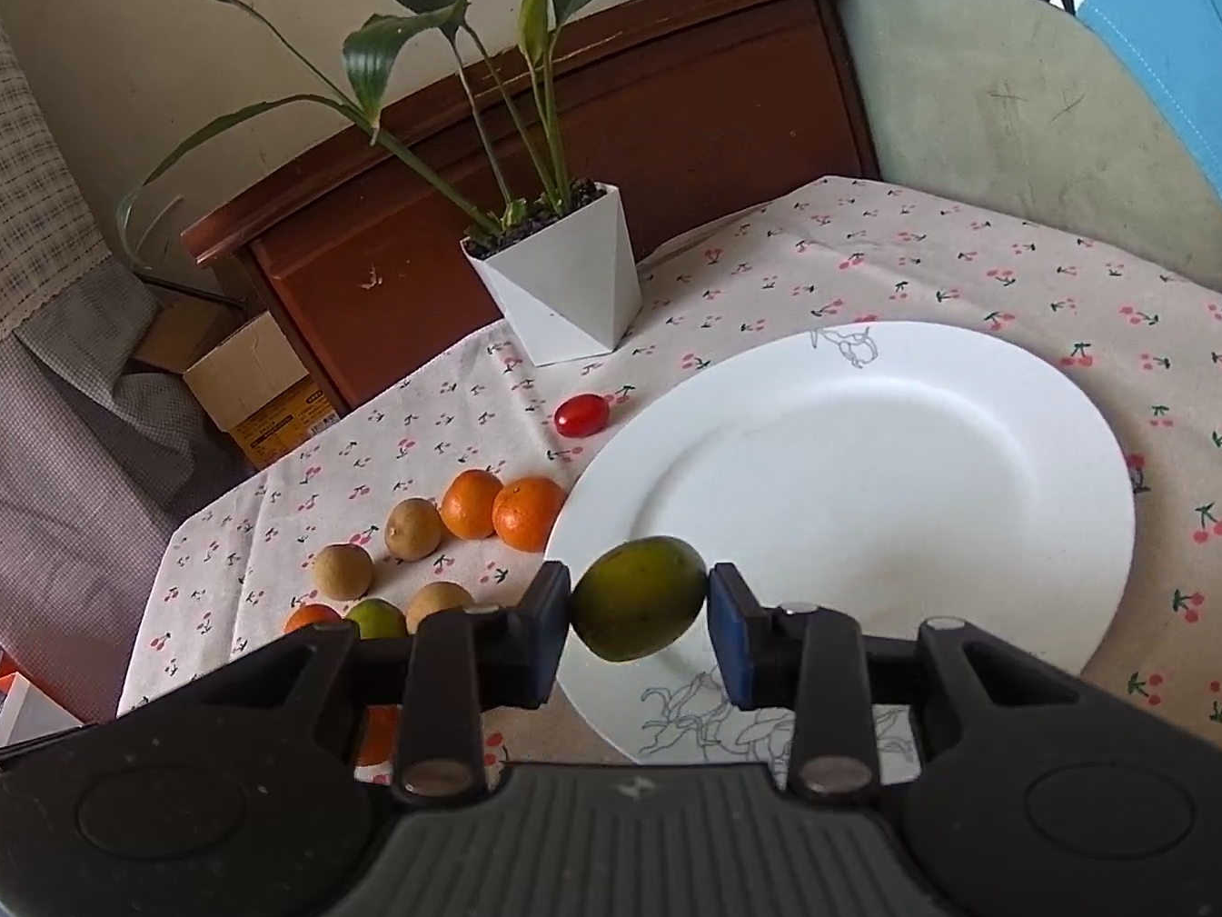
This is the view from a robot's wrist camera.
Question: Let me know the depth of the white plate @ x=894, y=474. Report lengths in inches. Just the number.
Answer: 9.0

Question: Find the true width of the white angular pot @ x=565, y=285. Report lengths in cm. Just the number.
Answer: 8.1

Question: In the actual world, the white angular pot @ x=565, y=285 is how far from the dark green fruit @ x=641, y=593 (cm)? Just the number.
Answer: 26.3

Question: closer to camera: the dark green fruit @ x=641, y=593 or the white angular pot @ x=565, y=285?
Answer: dark green fruit

